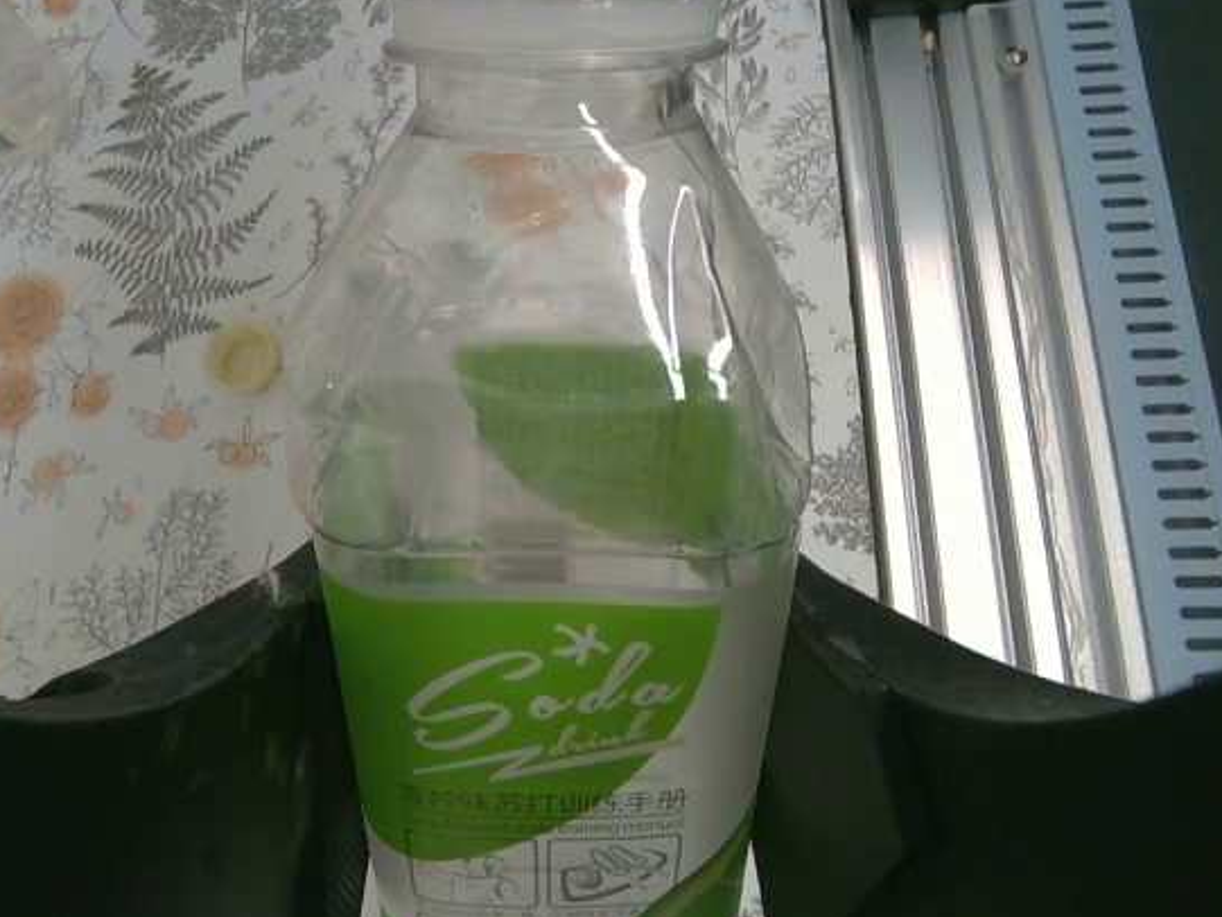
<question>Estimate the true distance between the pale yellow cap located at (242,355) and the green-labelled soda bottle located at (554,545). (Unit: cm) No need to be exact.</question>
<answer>34 centimetres</answer>
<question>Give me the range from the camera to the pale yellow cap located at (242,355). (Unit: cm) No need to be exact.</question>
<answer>39 centimetres</answer>
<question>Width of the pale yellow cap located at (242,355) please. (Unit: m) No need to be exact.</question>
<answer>0.04 metres</answer>
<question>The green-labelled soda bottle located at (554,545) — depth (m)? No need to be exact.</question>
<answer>0.08 metres</answer>
